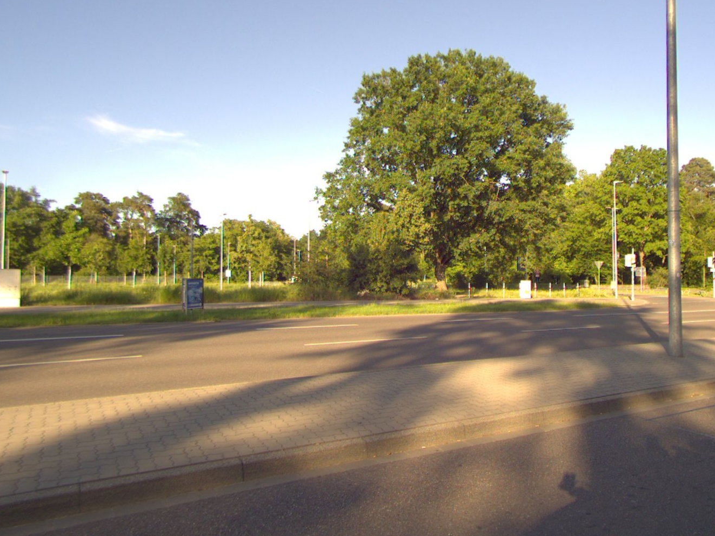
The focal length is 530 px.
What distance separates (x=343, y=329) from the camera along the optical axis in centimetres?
1239

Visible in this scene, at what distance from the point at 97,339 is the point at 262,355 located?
3.98m

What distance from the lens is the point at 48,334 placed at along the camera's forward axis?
11211 millimetres

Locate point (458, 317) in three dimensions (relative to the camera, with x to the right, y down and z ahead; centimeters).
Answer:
(297, 139, 1557)

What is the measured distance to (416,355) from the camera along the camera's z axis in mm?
8551

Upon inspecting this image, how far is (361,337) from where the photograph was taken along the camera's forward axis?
419 inches

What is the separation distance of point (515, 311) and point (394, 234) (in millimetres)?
13008

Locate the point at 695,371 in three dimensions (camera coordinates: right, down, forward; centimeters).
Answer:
(444, 130, 683)

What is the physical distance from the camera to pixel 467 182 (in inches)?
1553

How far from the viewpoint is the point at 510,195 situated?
42022 mm

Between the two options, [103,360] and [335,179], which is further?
[335,179]

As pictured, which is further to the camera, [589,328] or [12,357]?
[589,328]

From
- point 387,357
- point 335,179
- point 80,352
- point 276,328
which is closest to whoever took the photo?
point 387,357

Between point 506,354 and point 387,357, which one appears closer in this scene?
point 506,354

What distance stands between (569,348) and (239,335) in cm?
648

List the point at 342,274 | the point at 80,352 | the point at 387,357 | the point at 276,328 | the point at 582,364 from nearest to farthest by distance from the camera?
the point at 582,364 → the point at 387,357 → the point at 80,352 → the point at 276,328 → the point at 342,274

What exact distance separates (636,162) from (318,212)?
55.8 metres

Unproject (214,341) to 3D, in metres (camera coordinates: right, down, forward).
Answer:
(-2.70, 1.34, 10.22)

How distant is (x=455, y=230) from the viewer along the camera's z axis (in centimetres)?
4544

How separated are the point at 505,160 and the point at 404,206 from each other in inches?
436

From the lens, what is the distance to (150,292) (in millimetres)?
24589

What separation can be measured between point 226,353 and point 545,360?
16.2 ft

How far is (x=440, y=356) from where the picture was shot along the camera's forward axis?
27.7 feet
